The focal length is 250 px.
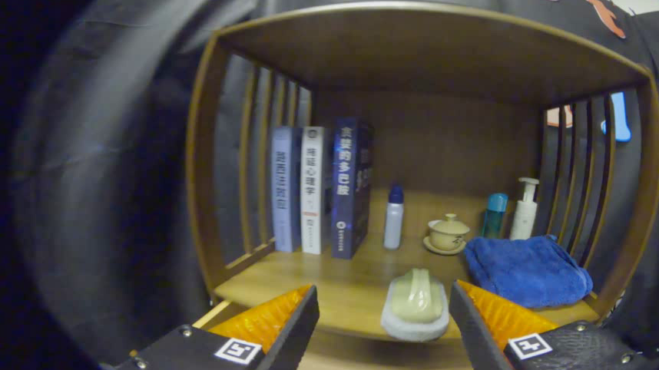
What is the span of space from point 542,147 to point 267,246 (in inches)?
24.38

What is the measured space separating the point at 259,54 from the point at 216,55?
9.7cm

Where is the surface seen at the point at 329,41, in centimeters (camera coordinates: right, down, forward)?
(-1.2, -22.4, 29.3)

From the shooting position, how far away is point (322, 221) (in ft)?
1.450

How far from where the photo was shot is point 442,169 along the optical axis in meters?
0.512

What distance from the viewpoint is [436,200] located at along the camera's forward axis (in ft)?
1.710

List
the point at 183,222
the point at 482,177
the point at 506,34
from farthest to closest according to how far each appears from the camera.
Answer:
1. the point at 183,222
2. the point at 482,177
3. the point at 506,34

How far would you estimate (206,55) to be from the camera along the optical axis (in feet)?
0.824

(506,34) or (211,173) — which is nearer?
(506,34)

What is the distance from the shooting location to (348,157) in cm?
41.0

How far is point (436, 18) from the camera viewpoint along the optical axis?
19.5cm

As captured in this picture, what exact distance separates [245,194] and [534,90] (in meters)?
0.545

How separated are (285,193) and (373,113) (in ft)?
0.964

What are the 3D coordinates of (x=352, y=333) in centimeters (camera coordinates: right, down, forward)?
(1.6, 19.1, 23.7)

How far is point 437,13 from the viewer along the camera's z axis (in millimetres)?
183

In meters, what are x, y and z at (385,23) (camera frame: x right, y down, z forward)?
(0.050, -0.212, 0.226)

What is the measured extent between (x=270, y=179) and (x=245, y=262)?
0.169m

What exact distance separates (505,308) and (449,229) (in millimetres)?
351

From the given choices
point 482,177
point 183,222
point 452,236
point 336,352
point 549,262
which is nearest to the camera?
point 549,262

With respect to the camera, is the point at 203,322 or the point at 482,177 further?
the point at 482,177

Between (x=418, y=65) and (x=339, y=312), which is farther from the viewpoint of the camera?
(x=418, y=65)

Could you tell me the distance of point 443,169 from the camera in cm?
51.1

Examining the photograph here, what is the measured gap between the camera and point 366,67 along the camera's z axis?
0.393 metres
